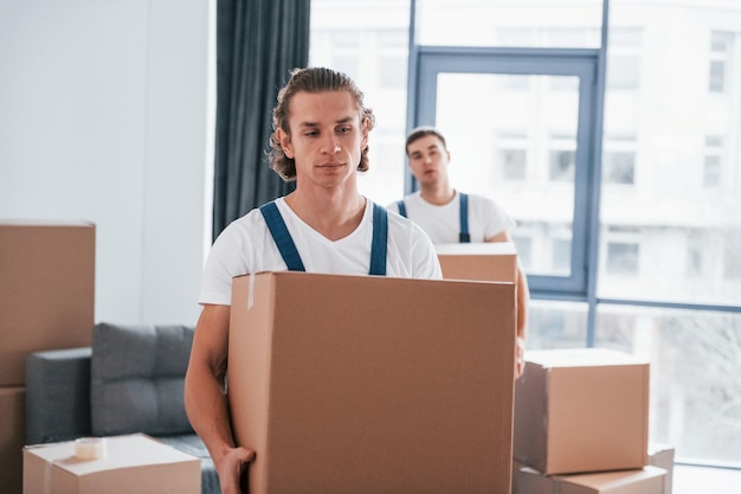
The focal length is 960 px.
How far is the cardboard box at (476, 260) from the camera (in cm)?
307.2
